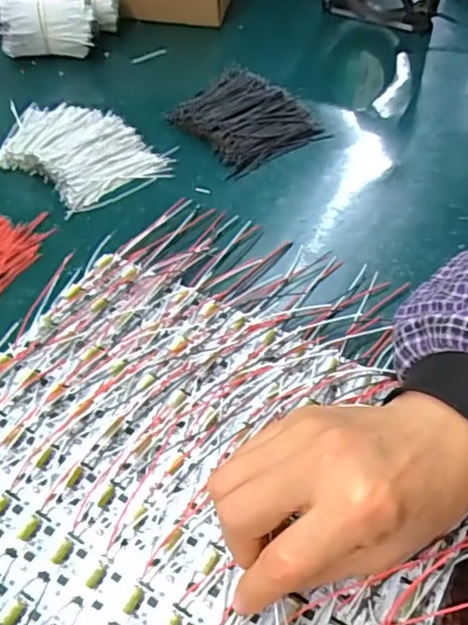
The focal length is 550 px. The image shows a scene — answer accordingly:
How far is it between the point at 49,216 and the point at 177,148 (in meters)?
0.13

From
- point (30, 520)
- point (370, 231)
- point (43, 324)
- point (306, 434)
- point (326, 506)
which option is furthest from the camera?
point (370, 231)

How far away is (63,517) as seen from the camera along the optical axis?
279 mm

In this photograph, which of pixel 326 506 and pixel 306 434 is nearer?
pixel 326 506

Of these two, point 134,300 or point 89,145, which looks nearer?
point 134,300

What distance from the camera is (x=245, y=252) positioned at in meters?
0.41

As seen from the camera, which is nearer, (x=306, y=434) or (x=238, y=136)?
(x=306, y=434)

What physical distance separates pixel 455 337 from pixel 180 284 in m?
0.19

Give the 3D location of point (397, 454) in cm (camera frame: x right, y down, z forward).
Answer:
(6.7, 5.8, 22.0)

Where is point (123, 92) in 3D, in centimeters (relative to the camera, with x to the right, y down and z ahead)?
(-11.5, -22.3, 59.5)

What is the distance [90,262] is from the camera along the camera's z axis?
0.40m

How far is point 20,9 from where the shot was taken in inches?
23.15

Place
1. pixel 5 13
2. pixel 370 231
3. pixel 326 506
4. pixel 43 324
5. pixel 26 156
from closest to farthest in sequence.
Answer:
1. pixel 326 506
2. pixel 43 324
3. pixel 370 231
4. pixel 26 156
5. pixel 5 13

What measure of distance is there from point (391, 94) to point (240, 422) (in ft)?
1.26

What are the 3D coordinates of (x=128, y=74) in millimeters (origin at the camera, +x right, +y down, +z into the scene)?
(-112, -248, 611)

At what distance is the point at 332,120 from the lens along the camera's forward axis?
522 millimetres

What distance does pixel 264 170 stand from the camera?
0.48 m

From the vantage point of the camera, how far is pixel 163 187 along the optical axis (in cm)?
47.6

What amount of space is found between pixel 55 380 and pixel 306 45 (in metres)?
0.46

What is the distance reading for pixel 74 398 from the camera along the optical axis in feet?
1.07

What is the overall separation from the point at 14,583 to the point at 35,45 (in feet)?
1.76

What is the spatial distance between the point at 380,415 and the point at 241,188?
0.27 m

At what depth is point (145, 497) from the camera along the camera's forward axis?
28.5 centimetres
